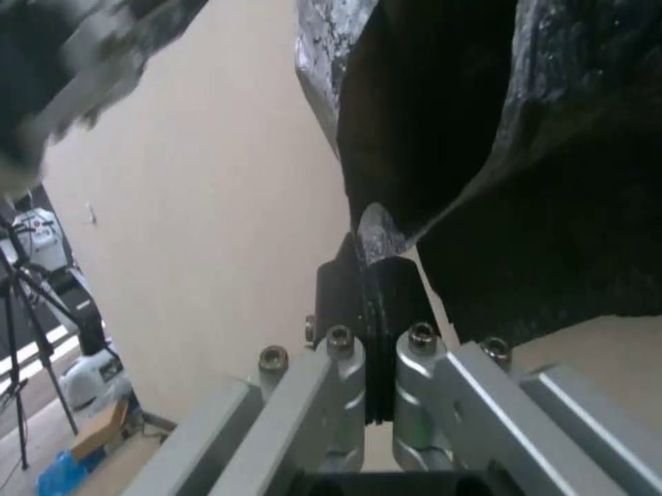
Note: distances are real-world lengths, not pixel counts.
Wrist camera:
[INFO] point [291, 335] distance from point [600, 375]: 19.3 in.
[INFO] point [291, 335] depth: 26.6 in.
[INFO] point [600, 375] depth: 14.0 in.
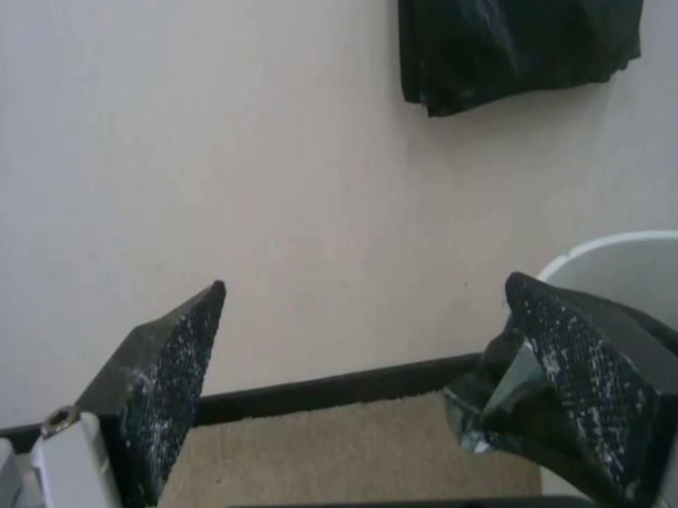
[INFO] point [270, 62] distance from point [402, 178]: 9.0 in.
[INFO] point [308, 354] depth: 25.7 in.
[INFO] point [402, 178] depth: 21.1 in.
